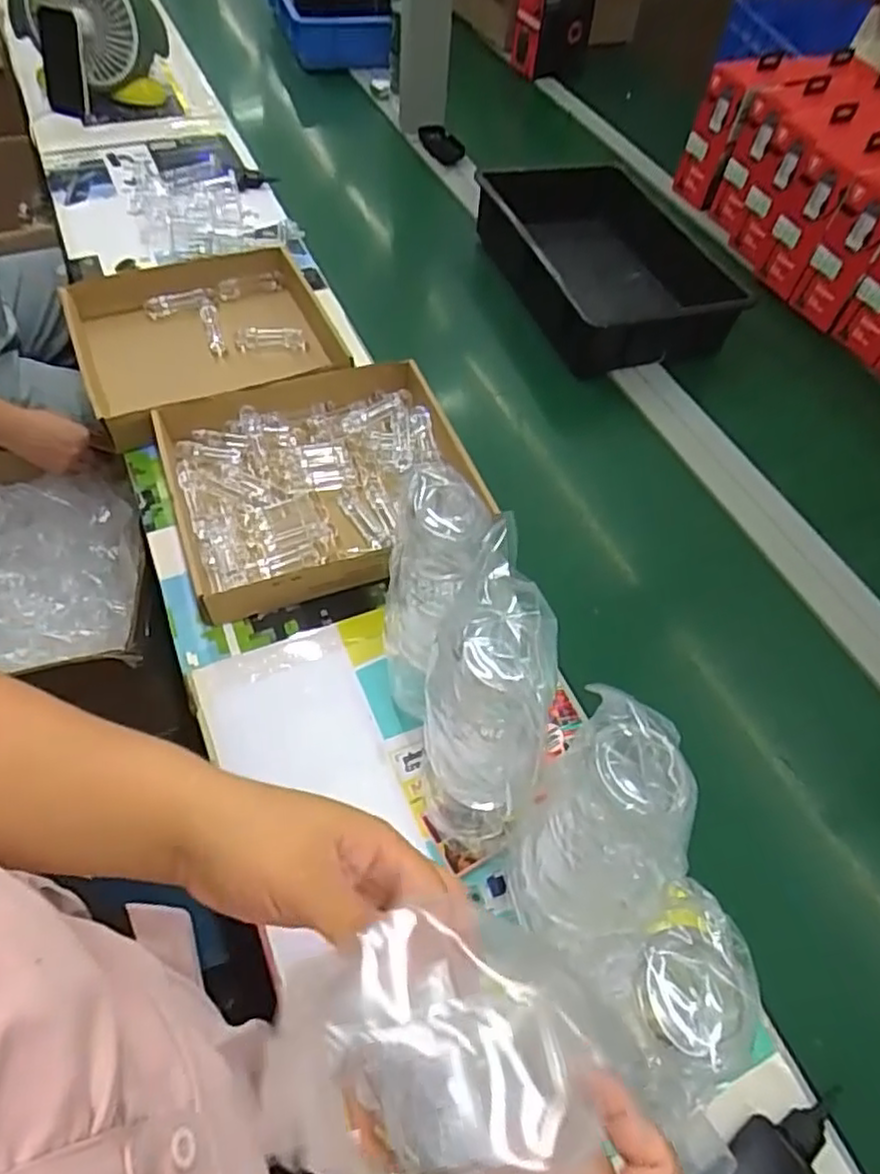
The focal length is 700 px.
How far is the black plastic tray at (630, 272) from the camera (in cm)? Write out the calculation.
Edge pixels: (492, 170), (690, 360)
Real size ≈ 42.0 cm
Apparent size = √((690 - 492)² + (360 - 170)²) = 274 px
Distance from the camera = focal length · real size / apparent size = 700 · 42.0 / 274 = 107.3 cm
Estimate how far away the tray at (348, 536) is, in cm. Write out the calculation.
Edge pixels: (176, 532), (473, 462)
Real size ≈ 34.6 cm
Apparent size = √((473 - 176)² + (532 - 462)²) = 305 px
Distance from the camera = focal length · real size / apparent size = 700 · 34.6 / 305 = 79.4 cm
